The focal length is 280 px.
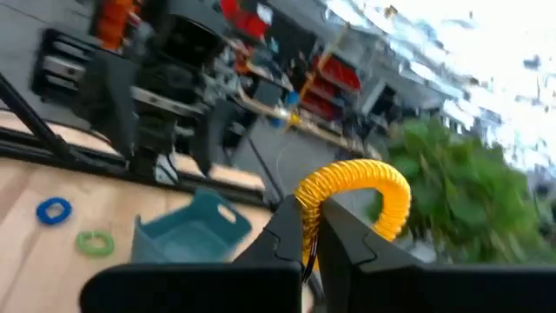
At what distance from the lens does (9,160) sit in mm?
500

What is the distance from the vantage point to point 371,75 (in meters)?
5.033

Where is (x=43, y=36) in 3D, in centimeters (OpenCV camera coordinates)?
(-16.6, -8.5, 19.4)

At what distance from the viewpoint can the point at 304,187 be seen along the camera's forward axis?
0.099m

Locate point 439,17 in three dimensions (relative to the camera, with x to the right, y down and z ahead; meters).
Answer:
(2.610, -2.278, 4.482)

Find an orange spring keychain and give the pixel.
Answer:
[353, 196]

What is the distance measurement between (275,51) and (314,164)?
1980mm

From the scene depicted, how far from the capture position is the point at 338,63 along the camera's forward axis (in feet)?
15.625

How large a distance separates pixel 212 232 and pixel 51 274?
27.1 centimetres

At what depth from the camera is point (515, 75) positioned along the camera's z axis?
4.162m

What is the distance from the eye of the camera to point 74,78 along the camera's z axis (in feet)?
0.692

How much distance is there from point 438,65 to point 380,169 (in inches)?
219.83

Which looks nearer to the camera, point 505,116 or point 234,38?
point 234,38

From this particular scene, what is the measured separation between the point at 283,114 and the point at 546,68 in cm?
403.7

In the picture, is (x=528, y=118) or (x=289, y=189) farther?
(x=528, y=118)

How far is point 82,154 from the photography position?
58.7 cm

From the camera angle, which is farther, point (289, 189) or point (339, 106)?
point (339, 106)

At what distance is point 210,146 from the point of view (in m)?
0.224
